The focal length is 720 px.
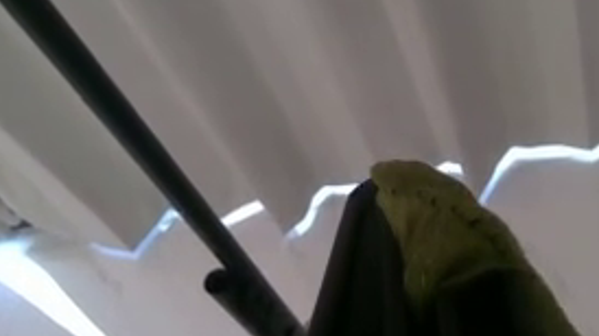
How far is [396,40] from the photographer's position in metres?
1.214

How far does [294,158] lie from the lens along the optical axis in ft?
4.813

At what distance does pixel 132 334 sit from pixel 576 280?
0.913 m

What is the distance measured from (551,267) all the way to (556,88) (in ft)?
1.079

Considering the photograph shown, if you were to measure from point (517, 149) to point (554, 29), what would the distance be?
317 mm

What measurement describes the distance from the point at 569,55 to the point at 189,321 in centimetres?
91.0

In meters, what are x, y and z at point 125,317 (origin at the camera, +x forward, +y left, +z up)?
(1.550, 0.374, -0.329)

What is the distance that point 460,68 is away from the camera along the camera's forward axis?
1.230m

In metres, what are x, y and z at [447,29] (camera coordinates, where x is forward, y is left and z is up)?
(1.169, -0.247, 0.227)

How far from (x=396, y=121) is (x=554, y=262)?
0.397 m

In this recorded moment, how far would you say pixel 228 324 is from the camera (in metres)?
1.448

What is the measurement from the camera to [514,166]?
4.697ft

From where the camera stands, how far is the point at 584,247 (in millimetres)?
1274

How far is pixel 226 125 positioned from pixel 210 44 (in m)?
0.176

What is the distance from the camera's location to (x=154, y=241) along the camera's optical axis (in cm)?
165.2

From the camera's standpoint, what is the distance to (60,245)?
1747mm

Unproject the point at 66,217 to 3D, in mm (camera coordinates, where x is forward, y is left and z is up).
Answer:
(1621, 518, -113)

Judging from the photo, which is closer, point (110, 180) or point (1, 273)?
point (110, 180)

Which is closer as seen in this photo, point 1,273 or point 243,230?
point 243,230

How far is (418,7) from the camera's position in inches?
44.19
